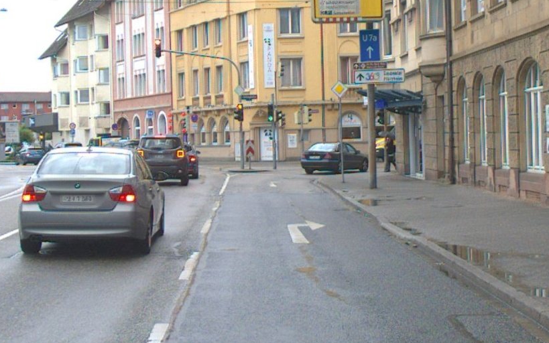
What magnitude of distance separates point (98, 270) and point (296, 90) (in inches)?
2335

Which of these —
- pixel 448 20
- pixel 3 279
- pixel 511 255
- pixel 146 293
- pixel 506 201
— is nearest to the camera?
pixel 146 293

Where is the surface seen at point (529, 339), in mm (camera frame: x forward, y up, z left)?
(8445, -1254, -1990)

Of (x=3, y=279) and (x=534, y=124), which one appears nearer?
(x=3, y=279)

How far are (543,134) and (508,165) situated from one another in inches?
133

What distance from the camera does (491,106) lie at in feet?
87.8

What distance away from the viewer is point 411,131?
41152mm

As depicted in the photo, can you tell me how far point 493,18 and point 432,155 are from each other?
9.88 metres

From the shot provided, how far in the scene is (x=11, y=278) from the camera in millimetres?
12158

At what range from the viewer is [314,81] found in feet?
236

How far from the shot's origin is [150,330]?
875cm

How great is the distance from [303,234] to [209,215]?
4.70 metres

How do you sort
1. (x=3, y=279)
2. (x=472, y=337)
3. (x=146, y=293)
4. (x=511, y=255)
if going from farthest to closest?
(x=511, y=255)
(x=3, y=279)
(x=146, y=293)
(x=472, y=337)

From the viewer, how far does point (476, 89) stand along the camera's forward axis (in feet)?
94.0

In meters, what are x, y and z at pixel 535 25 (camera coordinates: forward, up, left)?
(22.16, 2.87, -5.40)

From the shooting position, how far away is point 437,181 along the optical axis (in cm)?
3268

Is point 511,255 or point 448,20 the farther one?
point 448,20

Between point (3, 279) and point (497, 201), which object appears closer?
point (3, 279)

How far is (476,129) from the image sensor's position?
28692 mm

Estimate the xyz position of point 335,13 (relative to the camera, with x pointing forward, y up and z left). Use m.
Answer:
(30.82, 4.33, -1.75)

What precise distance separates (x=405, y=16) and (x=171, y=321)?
33.5 meters

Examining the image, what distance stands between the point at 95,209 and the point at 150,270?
4.20 ft

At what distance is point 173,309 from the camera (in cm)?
999
